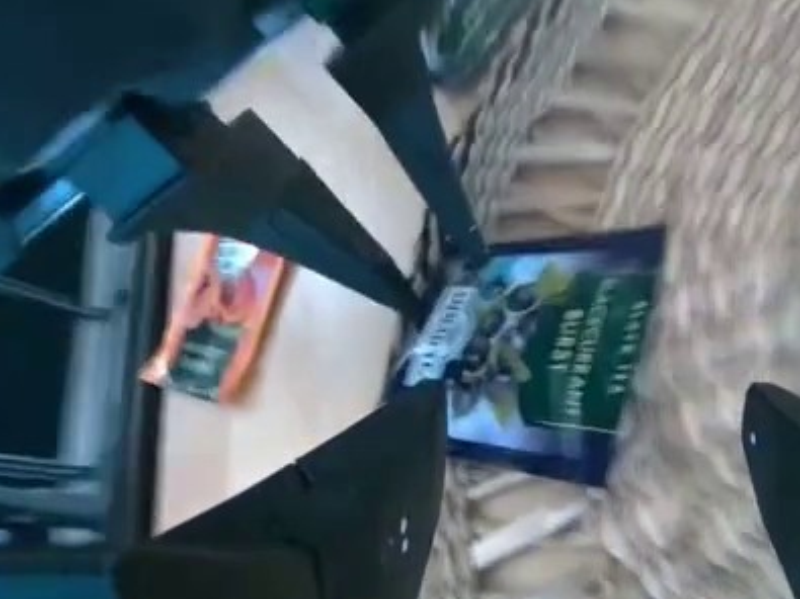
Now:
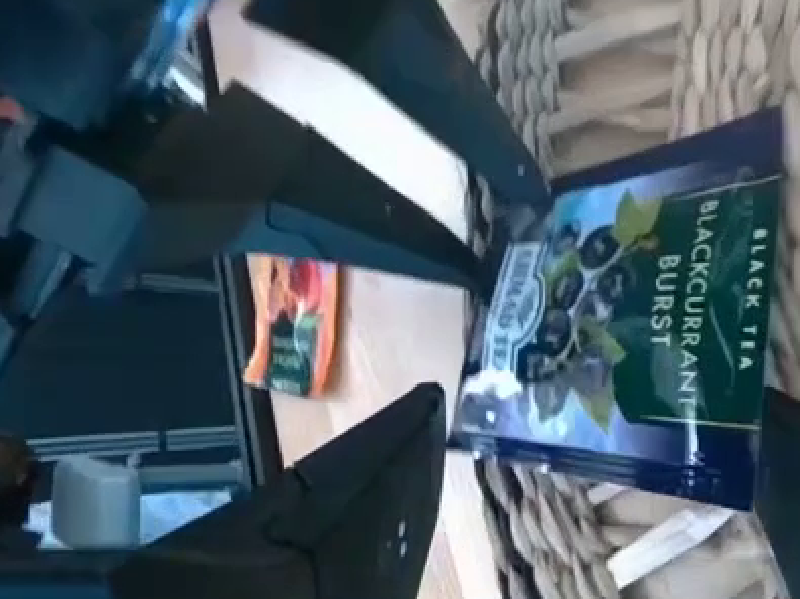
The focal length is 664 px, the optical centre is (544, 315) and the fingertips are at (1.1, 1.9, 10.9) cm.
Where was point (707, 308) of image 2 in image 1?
[597, 349]
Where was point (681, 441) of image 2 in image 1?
[561, 440]
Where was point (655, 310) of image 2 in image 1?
[557, 346]
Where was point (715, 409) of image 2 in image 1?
[590, 418]
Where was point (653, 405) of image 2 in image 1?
[546, 413]
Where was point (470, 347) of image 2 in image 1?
[397, 360]
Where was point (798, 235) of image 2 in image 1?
[663, 320]
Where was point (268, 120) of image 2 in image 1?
[273, 145]
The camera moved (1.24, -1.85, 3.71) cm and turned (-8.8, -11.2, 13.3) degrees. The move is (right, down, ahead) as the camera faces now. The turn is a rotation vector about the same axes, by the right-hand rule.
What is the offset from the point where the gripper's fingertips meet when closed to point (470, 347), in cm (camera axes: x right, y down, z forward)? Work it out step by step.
Match in image 1: (397, 360)
Lens distortion: small
With the camera's turn undone = (397, 360) rotated by (8.8, 11.2, -13.3) degrees = (531, 276)
Parallax in y = 276 - 347 = -71 px
Pixels from centre = 276 - 315 = -39 px
Depth = (focal length · move down - pixels from centre · move ahead) / parallax = (664 · (-1.85) - (-39) · 3.71) / (-71) = (-1228.4 - (-144.69)) / (-71) = -1083.71 / (-71) = 15.3 cm
Right of the camera = (x - centre x) · depth / focal length = (470 - 544) · 15.3 / 664 = -1.7 cm
Down from the camera = (y - centre y) · depth / focal length = (347 - 315) · 15.3 / 664 = 0.7 cm
Offset = (right, down, depth) - fingertips = (-1.7, 0.7, 15.3) - (1.1, 1.9, 10.9) = (-2.8, -1.2, 4.4) cm
If I closed now, would that point be between the fingertips? no
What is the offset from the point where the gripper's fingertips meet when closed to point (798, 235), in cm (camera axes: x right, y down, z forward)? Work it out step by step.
Match in image 1: (663, 320)
Lens distortion: small
With the camera's turn undone = (663, 320) rotated by (8.8, 11.2, -13.3) degrees = (791, 170)
Parallax in y = 170 - 235 = -65 px
Pixels from centre = 170 - 315 = -145 px
Depth = (focal length · move down - pixels from centre · move ahead) / parallax = (664 · (-1.85) - (-145) · 3.71) / (-65) = (-1228.4 - (-537.95)) / (-65) = -690.45 / (-65) = 10.6 cm
Right of the camera = (x - centre x) · depth / focal length = (798 - 544) · 10.6 / 664 = 4.1 cm
Down from the camera = (y - centre y) · depth / focal length = (235 - 315) · 10.6 / 664 = -1.3 cm
Offset = (right, down, depth) - fingertips = (4.1, -1.3, 10.6) - (1.1, 1.9, 10.9) = (3.0, -3.2, -0.3) cm
If I closed now, would that point be between the fingertips? no
